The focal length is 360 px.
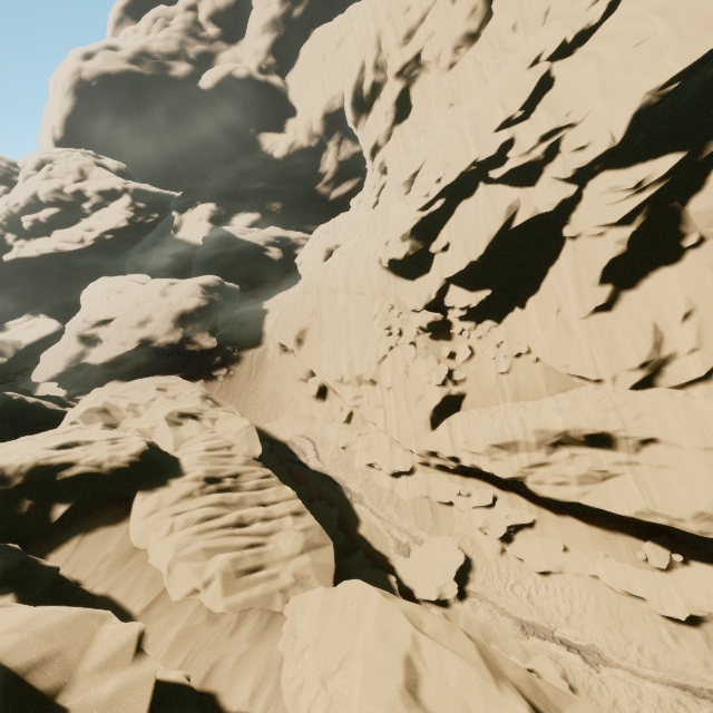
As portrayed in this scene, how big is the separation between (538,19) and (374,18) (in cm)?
1925

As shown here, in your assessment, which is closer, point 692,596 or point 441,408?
point 692,596

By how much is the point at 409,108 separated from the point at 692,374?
104 ft

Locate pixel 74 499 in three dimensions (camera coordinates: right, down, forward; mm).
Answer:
(-8838, 4480, 11156)

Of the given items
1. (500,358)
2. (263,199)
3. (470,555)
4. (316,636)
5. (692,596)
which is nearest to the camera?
(316,636)

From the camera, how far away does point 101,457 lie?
12273mm

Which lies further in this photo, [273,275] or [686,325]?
[273,275]

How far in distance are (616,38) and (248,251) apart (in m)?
46.7

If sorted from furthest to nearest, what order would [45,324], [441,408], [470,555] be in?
[45,324]
[441,408]
[470,555]

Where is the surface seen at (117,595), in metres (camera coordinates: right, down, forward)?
(-6.21, 6.21, 9.26)

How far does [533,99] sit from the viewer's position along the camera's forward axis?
1398 cm

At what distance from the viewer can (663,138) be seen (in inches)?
439

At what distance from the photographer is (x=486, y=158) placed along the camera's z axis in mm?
14852

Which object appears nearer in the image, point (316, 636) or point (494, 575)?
point (316, 636)

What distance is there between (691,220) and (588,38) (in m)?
8.32

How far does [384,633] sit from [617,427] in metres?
9.70

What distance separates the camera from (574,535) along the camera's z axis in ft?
42.5

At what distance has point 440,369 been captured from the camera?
16.8 metres

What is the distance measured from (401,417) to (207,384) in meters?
17.8

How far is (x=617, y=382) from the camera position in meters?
12.7

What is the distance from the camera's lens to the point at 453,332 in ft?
58.1

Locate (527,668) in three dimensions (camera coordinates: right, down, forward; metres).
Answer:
(4.88, 8.92, 10.18)

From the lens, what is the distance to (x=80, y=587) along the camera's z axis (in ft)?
30.6
